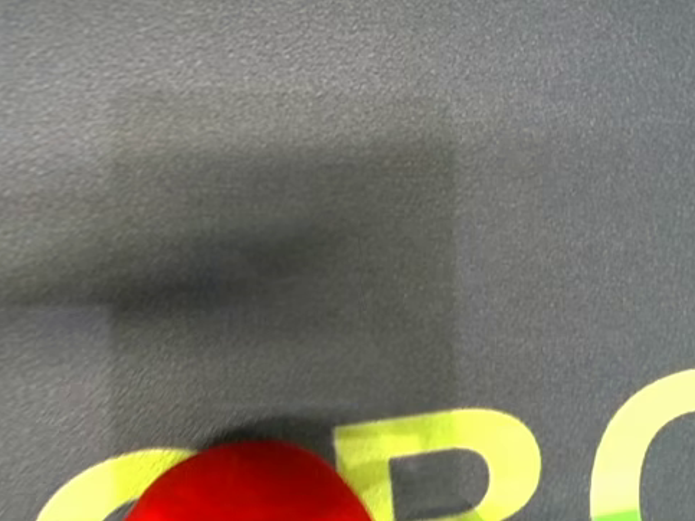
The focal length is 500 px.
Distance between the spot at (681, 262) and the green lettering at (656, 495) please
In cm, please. 4.1
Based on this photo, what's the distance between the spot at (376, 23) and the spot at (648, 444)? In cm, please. 8.6
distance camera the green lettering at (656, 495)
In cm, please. 8.9
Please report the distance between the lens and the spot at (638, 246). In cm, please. 9.3
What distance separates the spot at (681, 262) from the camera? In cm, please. 9.4
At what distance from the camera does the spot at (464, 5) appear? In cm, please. 9.0
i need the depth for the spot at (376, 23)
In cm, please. 8.7
